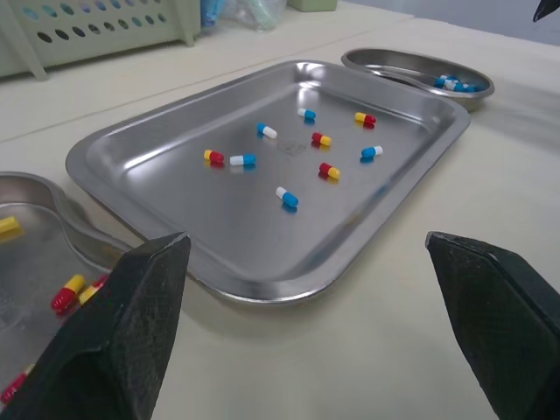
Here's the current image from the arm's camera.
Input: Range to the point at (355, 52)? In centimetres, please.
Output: 45.0 cm
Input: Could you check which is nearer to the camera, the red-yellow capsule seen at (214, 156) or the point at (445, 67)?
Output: the red-yellow capsule seen at (214, 156)
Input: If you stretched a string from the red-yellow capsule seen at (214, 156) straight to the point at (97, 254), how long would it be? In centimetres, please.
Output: 12.1 cm
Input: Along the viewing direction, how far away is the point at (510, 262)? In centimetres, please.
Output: 7.1 cm
